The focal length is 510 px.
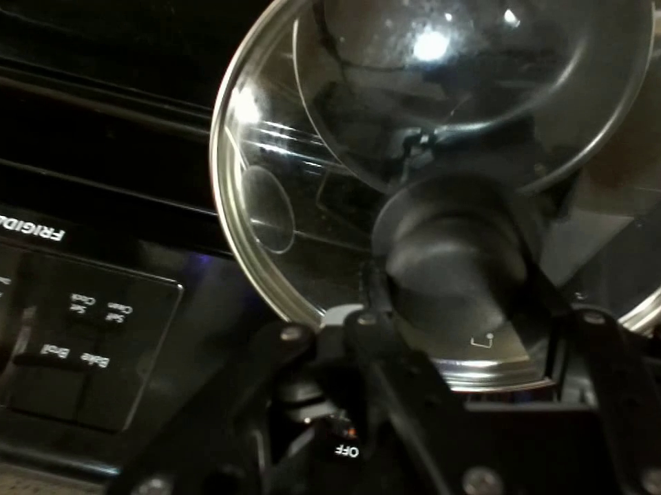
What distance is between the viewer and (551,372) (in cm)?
13.9

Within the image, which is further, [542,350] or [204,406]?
[542,350]

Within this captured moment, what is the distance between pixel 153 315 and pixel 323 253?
161 mm

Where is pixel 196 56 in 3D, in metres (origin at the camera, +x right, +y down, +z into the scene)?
(-0.107, -0.154, 0.414)

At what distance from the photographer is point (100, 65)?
43.7 cm

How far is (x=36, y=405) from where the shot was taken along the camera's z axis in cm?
31.4

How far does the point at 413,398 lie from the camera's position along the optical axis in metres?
0.089

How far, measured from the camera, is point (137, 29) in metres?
0.409

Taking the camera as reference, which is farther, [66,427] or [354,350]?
[66,427]

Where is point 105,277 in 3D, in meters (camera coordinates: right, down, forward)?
(-0.143, 0.019, 0.332)

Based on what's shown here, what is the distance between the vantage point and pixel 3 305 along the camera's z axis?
32.6 centimetres

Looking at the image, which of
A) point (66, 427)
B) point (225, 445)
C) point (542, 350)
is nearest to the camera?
point (225, 445)

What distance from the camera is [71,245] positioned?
34.1cm

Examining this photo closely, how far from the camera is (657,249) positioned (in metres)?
0.184

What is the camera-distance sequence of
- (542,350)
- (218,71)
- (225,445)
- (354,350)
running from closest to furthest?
(225,445)
(354,350)
(542,350)
(218,71)

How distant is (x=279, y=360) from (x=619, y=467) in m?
0.066

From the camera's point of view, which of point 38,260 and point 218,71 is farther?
point 218,71

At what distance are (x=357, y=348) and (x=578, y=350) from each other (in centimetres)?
5.3

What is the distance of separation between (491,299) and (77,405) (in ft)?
0.889

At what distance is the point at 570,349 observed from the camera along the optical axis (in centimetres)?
12.6

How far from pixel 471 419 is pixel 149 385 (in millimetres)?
278

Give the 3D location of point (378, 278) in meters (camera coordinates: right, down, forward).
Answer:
(0.015, 0.010, 0.154)

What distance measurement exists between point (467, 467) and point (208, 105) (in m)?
0.420
